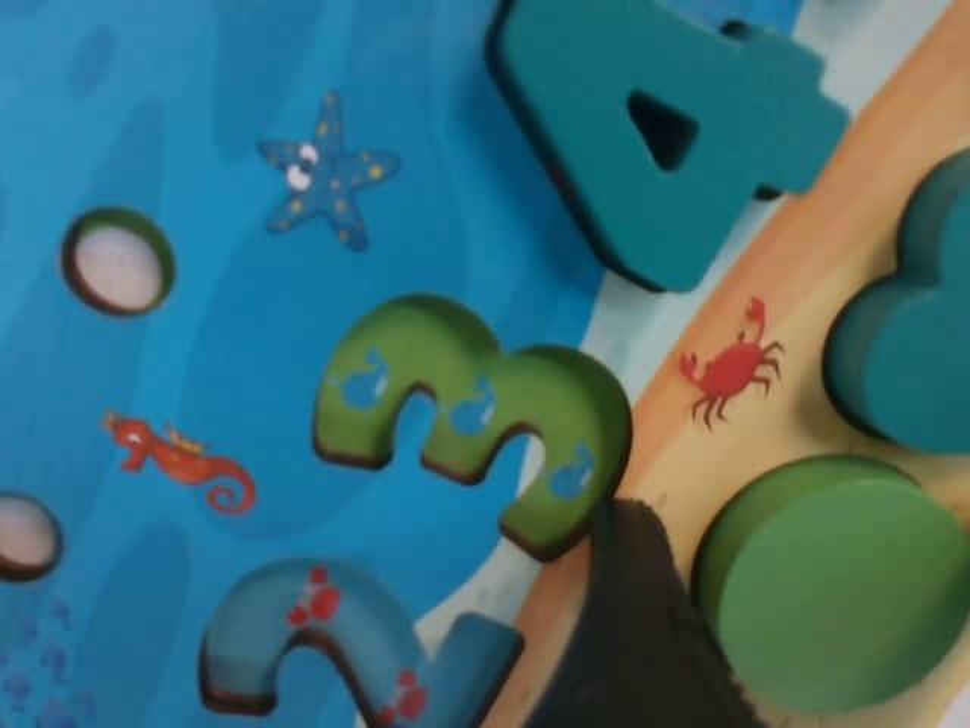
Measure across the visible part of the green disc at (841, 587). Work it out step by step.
Physical span ≈ 3.6 cm
Edges: (776, 469), (899, 692)
Span in pixels = sqrt((899 - 776)^2 + (692 - 469)^2) = 255 px
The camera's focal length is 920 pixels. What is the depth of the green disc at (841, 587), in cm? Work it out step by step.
Distance from the camera = focal length * physical span / span in pixels = 920 * 3.6 / 255 = 13.0 cm
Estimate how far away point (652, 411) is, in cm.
12.0
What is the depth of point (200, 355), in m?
0.116
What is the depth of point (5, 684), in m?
0.128
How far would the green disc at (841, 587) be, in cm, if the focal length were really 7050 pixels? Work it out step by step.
Distance from the camera = focal length * physical span / span in pixels = 7050 * 3.6 / 255 = 99.5 cm
